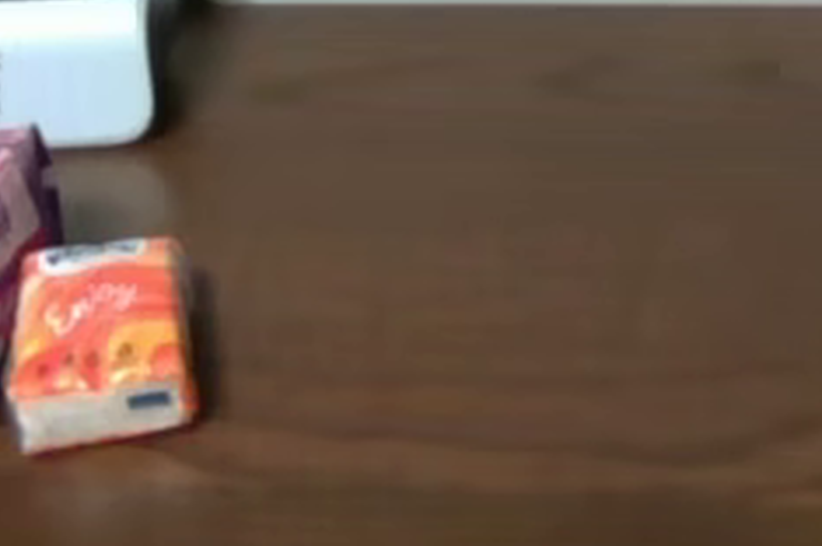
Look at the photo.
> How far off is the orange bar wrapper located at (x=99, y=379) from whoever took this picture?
Approximately 323 mm.
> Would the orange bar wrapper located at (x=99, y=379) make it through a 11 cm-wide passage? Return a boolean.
true
